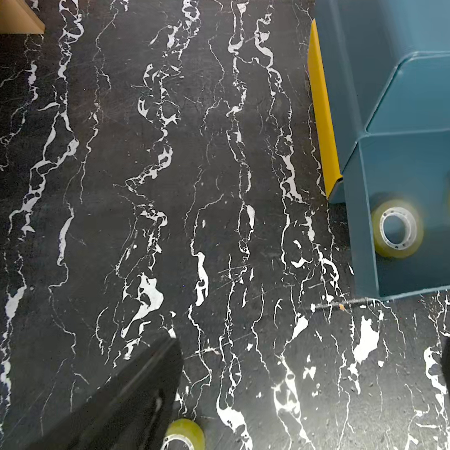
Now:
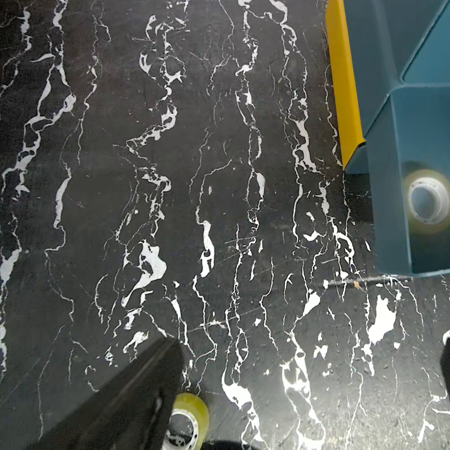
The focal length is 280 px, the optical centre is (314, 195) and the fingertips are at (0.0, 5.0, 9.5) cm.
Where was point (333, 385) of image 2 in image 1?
[321, 405]
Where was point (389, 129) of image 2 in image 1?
[358, 170]
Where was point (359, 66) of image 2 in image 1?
[334, 111]
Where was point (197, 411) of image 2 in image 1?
[193, 436]
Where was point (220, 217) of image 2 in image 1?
[213, 248]
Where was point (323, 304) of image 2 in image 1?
[311, 327]
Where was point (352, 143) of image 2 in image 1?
[332, 176]
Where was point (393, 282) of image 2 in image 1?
[376, 303]
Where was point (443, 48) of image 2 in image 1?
[396, 109]
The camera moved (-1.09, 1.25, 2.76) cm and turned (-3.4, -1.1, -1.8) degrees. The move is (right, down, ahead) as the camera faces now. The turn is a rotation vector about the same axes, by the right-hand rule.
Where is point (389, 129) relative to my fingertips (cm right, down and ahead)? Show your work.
Same point in image 1: (358, 170)
Lens distortion: small, but non-square pixels can throw off triangulation
Depth ≈ 19.3 cm
Right of the camera ≈ 5.2 cm
Down from the camera ≈ -4.2 cm
Offset = (right, down, depth) - fingertips = (5.2, -4.2, 19.3) - (0.0, 5.0, 9.5) = (5.2, -9.2, 9.8) cm
Between the fingers? no
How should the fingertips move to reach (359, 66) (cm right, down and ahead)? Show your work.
Same point in image 1: (334, 111)
Lens distortion: small
Corrected for the turn = (334, 111) rotated by (3.4, 1.1, 1.8) degrees = (343, 93)
Shift in y = 93 - 66 = 27 px
Pixels from centre = 93 - 195 = -102 px
Depth = (focal length * move down - pixels from centre * move ahead) / shift = (280 * 1.25 - (-102) * 2.76) / 27 = (350 - (-281.52)) / 27 = 631.52 / 27 = 23.4 cm
Right of the camera ≈ 3.7 cm
Down from the camera ≈ -10.1 cm
Offset = (right, down, depth) - fingertips = (3.7, -10.1, 23.4) - (0.0, 5.0, 9.5) = (3.7, -15.1, 13.9) cm
Between the fingers? no
